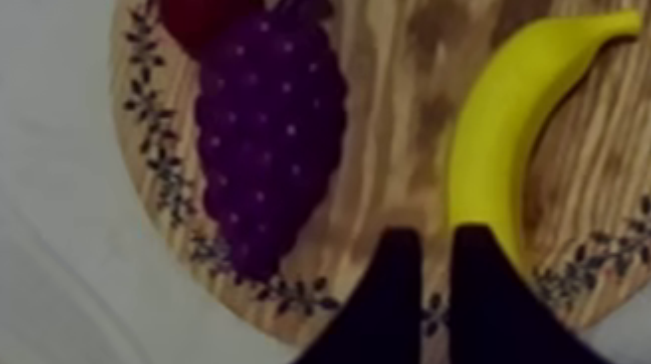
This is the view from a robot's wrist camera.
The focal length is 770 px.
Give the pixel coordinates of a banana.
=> (512, 118)
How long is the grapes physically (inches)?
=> 5.0 inches
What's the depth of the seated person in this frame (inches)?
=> I can't find the seated person in this picture.
